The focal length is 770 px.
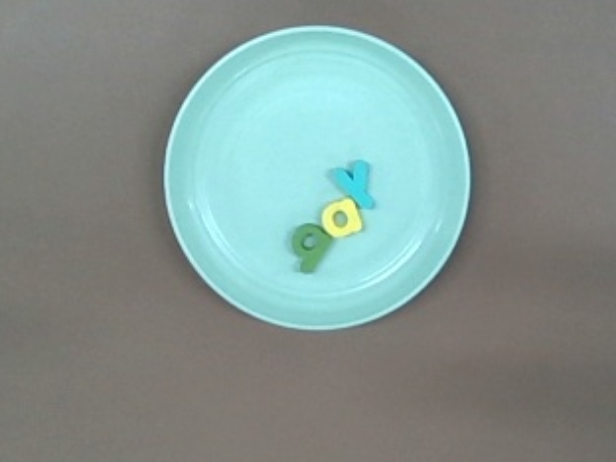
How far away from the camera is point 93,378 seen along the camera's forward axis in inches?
22.28

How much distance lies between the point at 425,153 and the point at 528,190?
3.04 inches

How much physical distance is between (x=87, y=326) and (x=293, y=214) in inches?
6.82

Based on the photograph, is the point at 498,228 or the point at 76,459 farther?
the point at 76,459

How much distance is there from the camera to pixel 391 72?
49.2 cm

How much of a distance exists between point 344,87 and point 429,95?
2.21 inches

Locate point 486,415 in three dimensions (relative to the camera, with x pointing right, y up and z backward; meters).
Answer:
(0.132, -0.137, -0.554)

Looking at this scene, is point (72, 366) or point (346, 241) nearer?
point (346, 241)

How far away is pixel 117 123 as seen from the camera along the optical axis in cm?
52.7

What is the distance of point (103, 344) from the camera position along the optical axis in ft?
1.838

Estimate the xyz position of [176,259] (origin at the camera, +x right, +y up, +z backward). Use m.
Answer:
(-0.092, -0.021, -0.544)

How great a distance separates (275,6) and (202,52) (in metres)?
0.056

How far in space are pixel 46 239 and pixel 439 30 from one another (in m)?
0.306

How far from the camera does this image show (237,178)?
522 mm

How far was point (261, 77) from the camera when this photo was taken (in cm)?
50.5

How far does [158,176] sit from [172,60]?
78mm

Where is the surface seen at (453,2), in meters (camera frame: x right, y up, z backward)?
(0.094, 0.147, -0.498)

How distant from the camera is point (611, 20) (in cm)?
49.4

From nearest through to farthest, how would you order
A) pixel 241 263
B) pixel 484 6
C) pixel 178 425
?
pixel 484 6 < pixel 241 263 < pixel 178 425

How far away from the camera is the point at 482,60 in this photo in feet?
1.654

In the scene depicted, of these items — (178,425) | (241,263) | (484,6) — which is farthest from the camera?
(178,425)

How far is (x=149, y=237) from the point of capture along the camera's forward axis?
0.542 meters

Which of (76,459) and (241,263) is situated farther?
(76,459)
